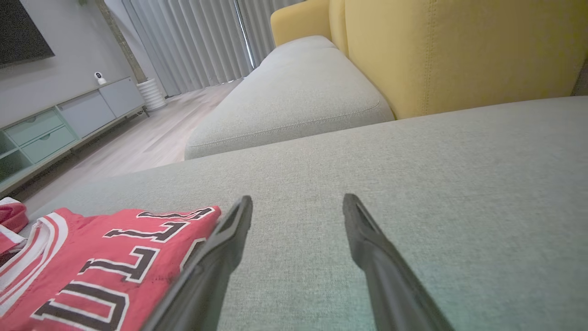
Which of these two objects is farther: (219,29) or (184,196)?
(219,29)

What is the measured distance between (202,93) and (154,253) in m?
3.66

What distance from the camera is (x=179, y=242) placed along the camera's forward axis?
6.85 inches

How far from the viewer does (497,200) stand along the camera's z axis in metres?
0.17

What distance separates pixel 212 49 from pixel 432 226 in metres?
3.97

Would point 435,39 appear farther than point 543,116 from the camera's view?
Yes

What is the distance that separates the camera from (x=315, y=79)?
2.293 ft

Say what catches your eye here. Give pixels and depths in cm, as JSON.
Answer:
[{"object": "low cabinet", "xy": [59, 123], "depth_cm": 181.2}, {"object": "yellow backrest", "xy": [459, 46], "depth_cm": 36.8}]

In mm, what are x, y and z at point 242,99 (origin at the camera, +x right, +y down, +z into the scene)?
(-161, -264, 708)

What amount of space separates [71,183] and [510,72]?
7.638 feet

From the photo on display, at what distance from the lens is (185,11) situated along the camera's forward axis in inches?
119.90

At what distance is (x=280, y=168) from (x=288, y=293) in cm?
16.1

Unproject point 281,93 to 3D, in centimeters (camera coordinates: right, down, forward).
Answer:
(-3.7, -25.9, 64.5)

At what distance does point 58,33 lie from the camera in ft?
6.93

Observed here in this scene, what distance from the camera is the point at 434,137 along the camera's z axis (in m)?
0.27

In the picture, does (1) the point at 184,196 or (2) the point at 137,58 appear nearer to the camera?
(1) the point at 184,196

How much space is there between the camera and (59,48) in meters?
2.11

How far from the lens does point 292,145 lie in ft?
1.15
